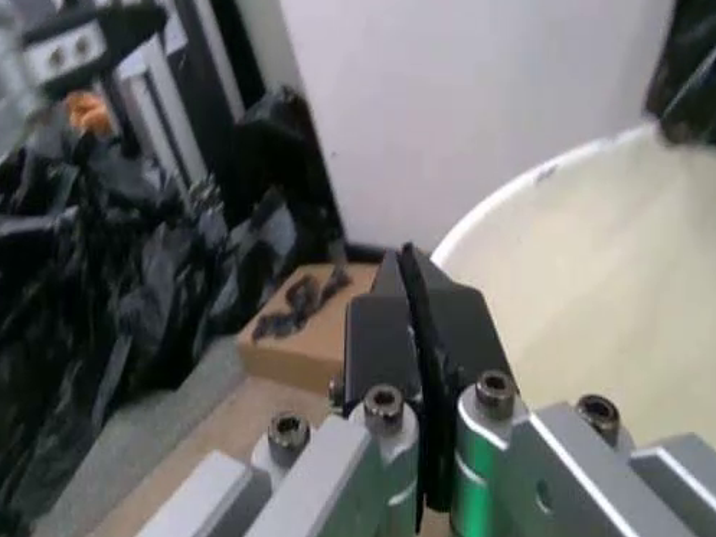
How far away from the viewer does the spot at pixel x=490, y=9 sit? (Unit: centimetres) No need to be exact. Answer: 53
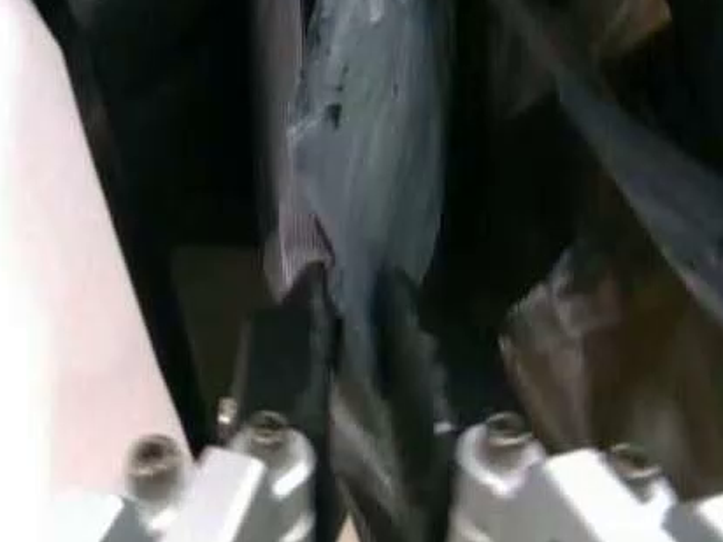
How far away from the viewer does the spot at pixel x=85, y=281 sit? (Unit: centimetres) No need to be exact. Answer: 22
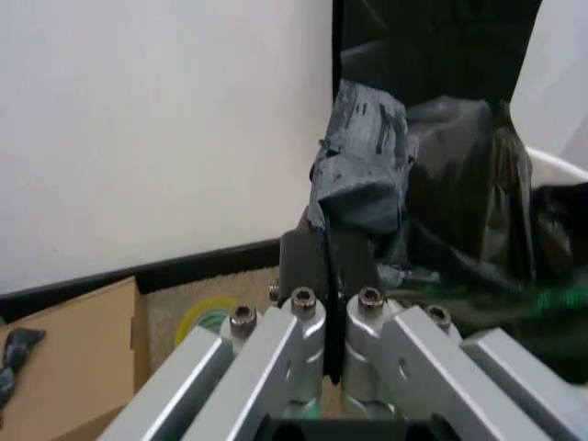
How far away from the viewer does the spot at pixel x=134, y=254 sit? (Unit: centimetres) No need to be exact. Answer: 54
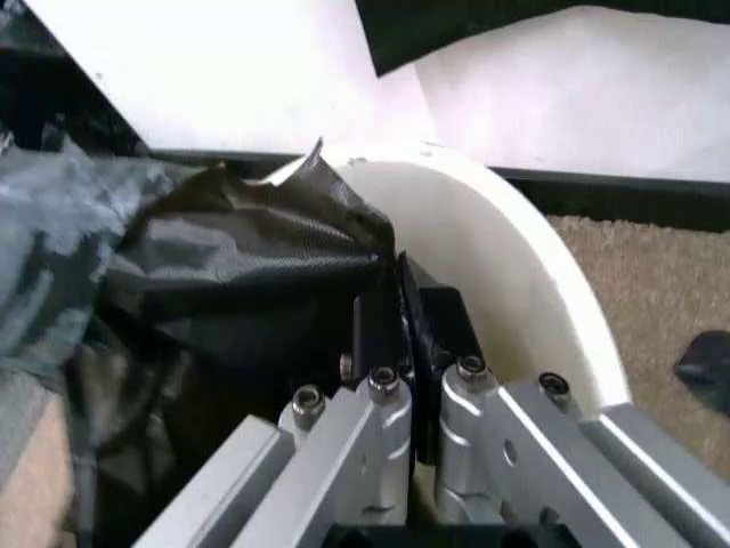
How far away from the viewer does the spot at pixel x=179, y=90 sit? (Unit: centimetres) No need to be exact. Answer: 59
